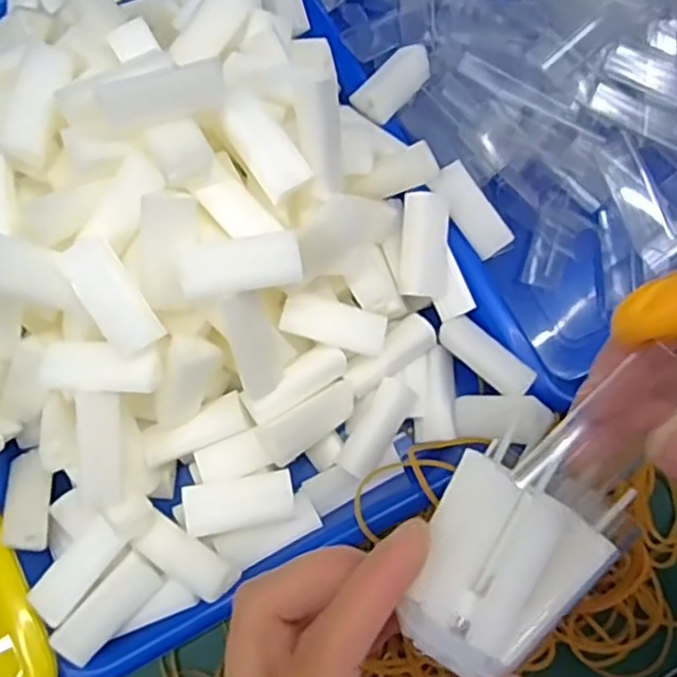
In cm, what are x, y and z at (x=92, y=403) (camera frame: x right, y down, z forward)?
(-9.5, 2.5, 26.8)

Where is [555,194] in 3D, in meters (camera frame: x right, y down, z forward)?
(0.109, -0.072, 0.343)

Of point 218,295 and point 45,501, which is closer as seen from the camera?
point 218,295

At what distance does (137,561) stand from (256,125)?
0.604ft

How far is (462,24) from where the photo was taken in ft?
1.188

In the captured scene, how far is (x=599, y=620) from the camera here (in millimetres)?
312

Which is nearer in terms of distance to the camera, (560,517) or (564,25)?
(560,517)

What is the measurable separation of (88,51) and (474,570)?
0.247m

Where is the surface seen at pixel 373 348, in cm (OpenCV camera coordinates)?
(1.5, 0.4, 29.7)

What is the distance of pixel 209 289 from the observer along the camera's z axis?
0.844 feet

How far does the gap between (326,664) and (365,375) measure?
15.0cm

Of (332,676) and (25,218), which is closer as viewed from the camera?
(332,676)

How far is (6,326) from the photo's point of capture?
277mm

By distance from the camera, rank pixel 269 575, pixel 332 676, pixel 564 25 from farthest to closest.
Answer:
pixel 564 25
pixel 269 575
pixel 332 676

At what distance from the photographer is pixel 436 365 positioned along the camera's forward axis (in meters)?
0.325

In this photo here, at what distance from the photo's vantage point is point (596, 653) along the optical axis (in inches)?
12.06

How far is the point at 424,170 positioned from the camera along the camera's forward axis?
30.2cm

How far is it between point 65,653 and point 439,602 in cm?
17.0

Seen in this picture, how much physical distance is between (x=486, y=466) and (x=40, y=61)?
0.761 ft

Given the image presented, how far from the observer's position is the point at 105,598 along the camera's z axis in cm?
28.7

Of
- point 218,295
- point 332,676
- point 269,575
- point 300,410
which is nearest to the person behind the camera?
point 332,676

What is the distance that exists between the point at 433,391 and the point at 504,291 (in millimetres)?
64

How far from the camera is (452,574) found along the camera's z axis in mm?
194
